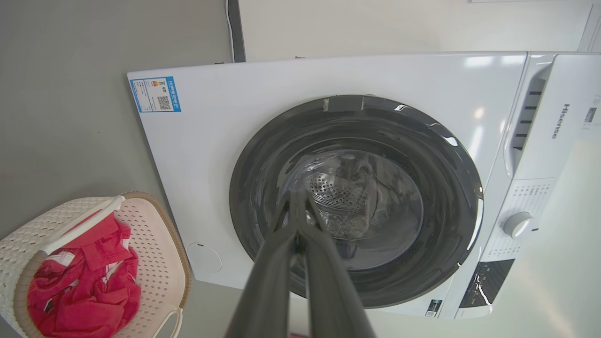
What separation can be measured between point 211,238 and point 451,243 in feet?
1.754

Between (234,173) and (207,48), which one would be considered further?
(207,48)

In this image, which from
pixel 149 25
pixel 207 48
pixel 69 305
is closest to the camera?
pixel 69 305

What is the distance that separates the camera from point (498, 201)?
0.405 m

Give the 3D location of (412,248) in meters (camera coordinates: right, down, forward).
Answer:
(0.235, 0.145, 0.468)

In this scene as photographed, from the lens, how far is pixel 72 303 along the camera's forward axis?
1.073ft

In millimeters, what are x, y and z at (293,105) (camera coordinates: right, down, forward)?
(-11, -126, 395)

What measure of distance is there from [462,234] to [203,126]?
0.524m

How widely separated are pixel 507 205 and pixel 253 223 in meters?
0.499

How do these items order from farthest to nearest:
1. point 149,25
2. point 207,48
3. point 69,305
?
1. point 207,48
2. point 149,25
3. point 69,305

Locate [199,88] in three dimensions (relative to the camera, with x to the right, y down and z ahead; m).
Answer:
(-0.181, -0.163, 0.408)

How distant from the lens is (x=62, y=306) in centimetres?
32.0

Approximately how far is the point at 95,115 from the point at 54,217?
0.190m

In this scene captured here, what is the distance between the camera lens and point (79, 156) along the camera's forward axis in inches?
14.37

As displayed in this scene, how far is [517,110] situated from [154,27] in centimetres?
70.7

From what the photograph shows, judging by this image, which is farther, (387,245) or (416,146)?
(387,245)

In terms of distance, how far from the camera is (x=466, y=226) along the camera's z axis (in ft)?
1.311

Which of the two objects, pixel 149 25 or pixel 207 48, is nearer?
pixel 149 25

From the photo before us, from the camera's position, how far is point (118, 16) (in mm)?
403

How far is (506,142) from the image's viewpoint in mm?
359

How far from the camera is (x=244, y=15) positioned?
610mm

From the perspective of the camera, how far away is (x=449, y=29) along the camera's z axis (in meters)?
0.511

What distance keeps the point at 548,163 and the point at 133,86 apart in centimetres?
75.6
